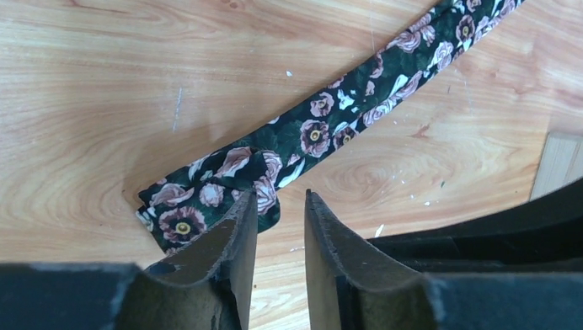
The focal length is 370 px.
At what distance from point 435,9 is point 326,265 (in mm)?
252

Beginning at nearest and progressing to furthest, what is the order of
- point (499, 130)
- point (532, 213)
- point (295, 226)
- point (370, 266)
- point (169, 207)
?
point (370, 266), point (532, 213), point (169, 207), point (295, 226), point (499, 130)

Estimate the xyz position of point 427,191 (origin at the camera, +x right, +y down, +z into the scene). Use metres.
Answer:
(0.123, 0.024, 0.332)

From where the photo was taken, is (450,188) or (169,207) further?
(450,188)

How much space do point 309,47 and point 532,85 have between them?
30.9 cm

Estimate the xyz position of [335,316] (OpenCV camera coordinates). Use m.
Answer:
(0.009, 0.030, 0.073)

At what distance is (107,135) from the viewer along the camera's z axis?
170 millimetres

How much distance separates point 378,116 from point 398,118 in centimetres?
2.9

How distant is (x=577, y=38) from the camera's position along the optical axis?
0.436m

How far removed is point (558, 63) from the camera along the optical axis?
425 millimetres

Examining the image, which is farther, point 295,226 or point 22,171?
point 295,226

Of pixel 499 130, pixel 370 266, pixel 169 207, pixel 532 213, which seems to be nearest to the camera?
pixel 370 266

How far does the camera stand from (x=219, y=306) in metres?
0.062

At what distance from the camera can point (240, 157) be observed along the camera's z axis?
7.35 inches

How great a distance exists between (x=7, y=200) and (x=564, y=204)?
0.225 meters

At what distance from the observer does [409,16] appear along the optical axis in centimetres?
26.6

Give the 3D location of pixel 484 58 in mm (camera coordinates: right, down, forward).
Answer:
(177, -98, 334)

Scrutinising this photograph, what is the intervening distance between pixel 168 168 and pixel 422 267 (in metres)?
0.132

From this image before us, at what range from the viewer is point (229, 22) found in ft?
0.626

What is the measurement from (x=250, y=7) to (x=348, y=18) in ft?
0.234

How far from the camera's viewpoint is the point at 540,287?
0.113ft

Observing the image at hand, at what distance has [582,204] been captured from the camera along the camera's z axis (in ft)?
0.429

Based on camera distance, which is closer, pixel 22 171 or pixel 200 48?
pixel 22 171
